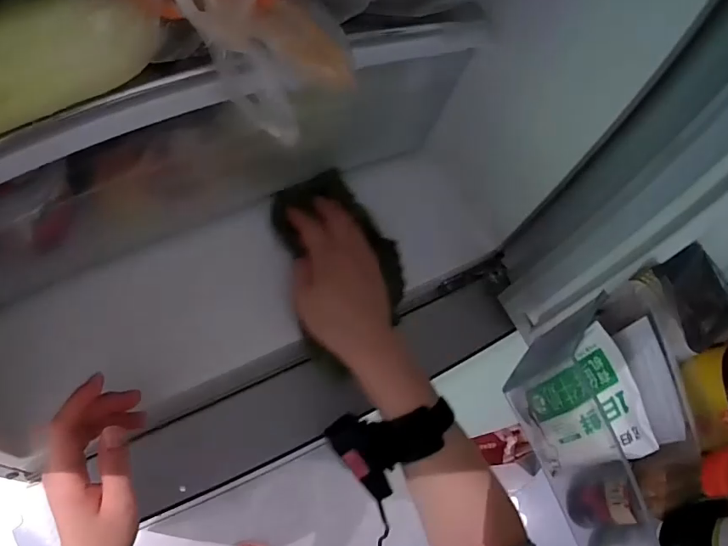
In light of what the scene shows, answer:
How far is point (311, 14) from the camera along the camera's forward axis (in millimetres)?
223

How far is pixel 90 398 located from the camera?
27.4 centimetres

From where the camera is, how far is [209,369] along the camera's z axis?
1.332 ft

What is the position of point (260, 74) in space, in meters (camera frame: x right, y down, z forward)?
(-0.049, -0.110, 0.271)

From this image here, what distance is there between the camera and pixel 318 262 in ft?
1.345

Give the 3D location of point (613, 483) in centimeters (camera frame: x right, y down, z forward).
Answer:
(20.1, 14.1, 34.4)

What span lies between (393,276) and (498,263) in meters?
0.157

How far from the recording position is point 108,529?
261 mm

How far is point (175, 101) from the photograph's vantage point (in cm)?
28.5

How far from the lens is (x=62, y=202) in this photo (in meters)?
0.337

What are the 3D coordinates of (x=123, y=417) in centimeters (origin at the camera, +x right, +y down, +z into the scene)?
(-15.3, 9.2, 30.0)

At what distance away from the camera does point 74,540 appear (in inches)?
10.09

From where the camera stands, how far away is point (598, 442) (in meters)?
0.347
